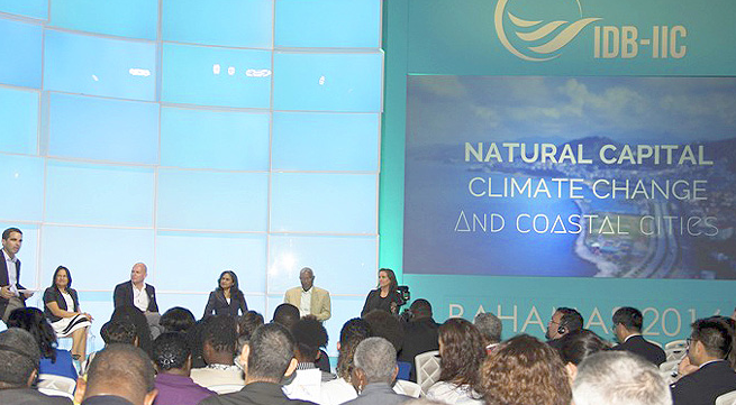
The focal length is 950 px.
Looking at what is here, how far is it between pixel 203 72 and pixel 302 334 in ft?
20.1

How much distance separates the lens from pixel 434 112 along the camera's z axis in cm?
1133

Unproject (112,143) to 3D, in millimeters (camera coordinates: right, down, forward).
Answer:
(-2830, -661, 10541)

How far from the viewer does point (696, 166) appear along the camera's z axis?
11.3 meters

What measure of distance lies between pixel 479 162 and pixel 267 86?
104 inches

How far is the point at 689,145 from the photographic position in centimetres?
1135

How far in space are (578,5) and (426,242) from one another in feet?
11.1

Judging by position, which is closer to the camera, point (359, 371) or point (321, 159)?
point (359, 371)

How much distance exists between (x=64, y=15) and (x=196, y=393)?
24.1 ft

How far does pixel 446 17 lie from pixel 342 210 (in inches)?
104

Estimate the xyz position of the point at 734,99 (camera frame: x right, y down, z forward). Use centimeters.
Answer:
(436, -123, 1136)

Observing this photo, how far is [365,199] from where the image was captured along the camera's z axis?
11.2 metres

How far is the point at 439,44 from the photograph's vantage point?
1138 centimetres

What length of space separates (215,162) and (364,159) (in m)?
1.74

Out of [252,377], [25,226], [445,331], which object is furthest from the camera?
[25,226]

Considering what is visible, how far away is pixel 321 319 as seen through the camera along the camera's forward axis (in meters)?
10.3

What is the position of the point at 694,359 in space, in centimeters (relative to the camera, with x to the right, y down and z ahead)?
(172, 83, 503)

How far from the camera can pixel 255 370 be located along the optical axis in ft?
11.4

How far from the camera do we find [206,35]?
11000mm

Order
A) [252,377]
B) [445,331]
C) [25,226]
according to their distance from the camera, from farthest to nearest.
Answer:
[25,226] > [445,331] > [252,377]

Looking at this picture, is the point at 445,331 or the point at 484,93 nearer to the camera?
the point at 445,331

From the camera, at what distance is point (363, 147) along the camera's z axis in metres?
11.1
